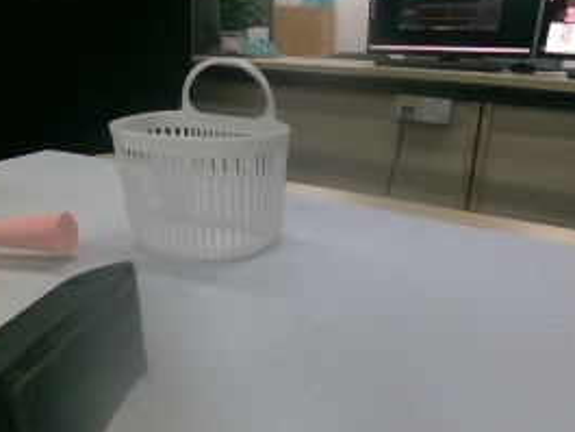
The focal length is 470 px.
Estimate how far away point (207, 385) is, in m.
0.234
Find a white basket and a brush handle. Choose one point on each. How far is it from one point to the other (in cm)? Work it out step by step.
White basket: at (200, 161), depth ≈ 32.0 cm
Brush handle: at (40, 231), depth ≈ 33.0 cm
Offset in the image plane ≈ 12.5 cm
Depth offset = 33.0 − 32.0 = 1.0 cm
Distance = √(offset in the image plane² + depth offset²) = √(12.5² + 1.0²) = 12.5 cm
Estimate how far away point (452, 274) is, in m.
0.347
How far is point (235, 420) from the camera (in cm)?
21.4
